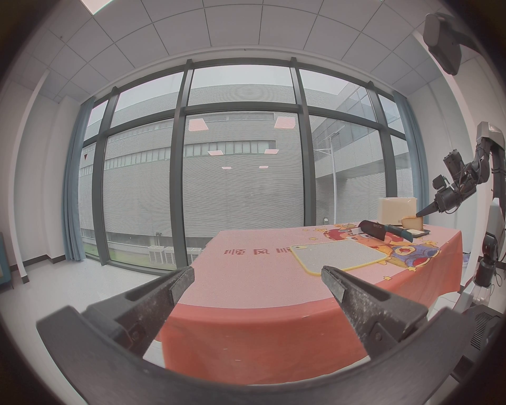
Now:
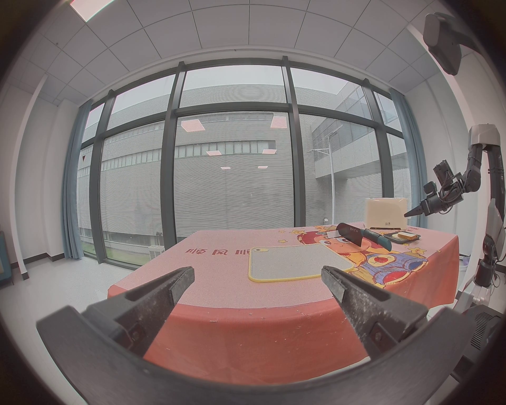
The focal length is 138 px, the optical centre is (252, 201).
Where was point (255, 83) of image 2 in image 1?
[264, 83]
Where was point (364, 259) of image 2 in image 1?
[392, 250]
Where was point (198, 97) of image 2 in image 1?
[206, 96]
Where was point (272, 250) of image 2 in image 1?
[309, 246]
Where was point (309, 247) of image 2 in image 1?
[340, 242]
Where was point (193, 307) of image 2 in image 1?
[278, 309]
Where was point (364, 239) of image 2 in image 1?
[387, 234]
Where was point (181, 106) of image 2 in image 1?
[189, 104]
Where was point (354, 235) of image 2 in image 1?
[377, 231]
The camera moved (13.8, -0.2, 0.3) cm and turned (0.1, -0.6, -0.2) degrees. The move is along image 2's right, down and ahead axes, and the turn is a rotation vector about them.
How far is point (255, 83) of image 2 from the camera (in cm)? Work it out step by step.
Match in image 1: (264, 83)
Lens distortion: too large to triangulate
Depth by eye ≈ 148.4 cm
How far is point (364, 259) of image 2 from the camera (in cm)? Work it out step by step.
Match in image 1: (392, 250)
Lens distortion: too large to triangulate
Depth by eye ≈ 29.6 cm
